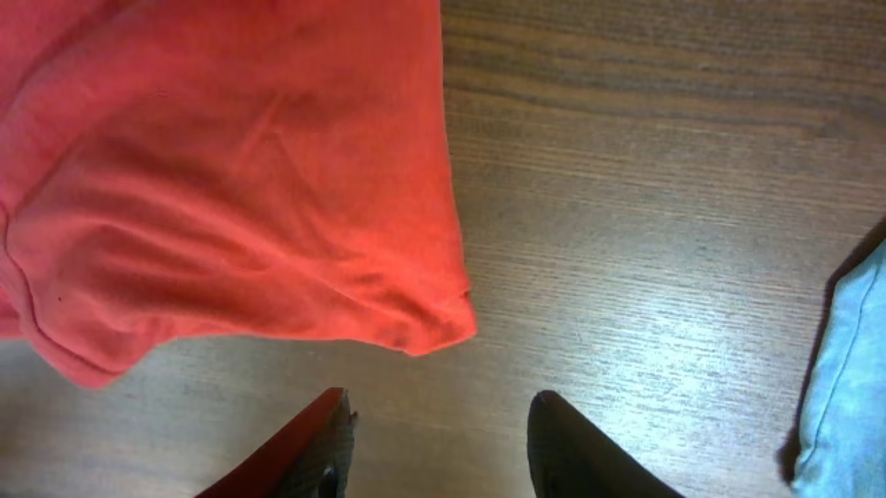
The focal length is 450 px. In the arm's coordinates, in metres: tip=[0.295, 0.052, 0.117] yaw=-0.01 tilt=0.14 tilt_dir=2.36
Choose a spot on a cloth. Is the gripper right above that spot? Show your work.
Cloth: pixel (841, 462)
Going straight down, the gripper lands at: (468, 234)
Offset right in the image ≈ 0.188 m
Offset up in the image ≈ -0.107 m
Image right, in the arm's axes = (cos(yaw), sin(yaw)) = (cos(-0.01), sin(-0.01)) = (1.000, -0.010)
Image up, in the arm's axes = (-sin(yaw), cos(yaw)) = (0.010, 1.000)
Move = offset right × image right + offset up × image up = 0.188 × (1.000, -0.010) + (-0.107) × (0.010, 1.000) = (0.187, -0.109) m
New position = tip + move = (0.295, 0.052) + (0.187, -0.109) = (0.482, -0.057) m
Length of the move = √(0.187² + (-0.109)²) = 0.216 m
Lined up (within 0.02 m)? 0.216 ≥ 0.02, so no
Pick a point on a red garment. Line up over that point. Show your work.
Red garment: pixel (226, 191)
Going straight down, the gripper lands at: (468, 234)
Offset right in the image ≈ -0.116 m
Offset up in the image ≈ 0.019 m
Image right, in the arm's axes = (cos(yaw), sin(yaw)) = (cos(-0.01), sin(-0.01)) = (1.000, -0.010)
Image up, in the arm's axes = (-sin(yaw), cos(yaw)) = (0.010, 1.000)
Move = offset right × image right + offset up × image up = -0.116 × (1.000, -0.010) + 0.019 × (0.010, 1.000) = (-0.116, 0.020) m
New position = tip + move = (0.295, 0.052) + (-0.116, 0.020) = (0.179, 0.072) m
Length of the move = √((-0.116)² + 0.020²) = 0.118 m
Lined up to begin with (within 0.02 m)? 0.118 ≥ 0.02, so no
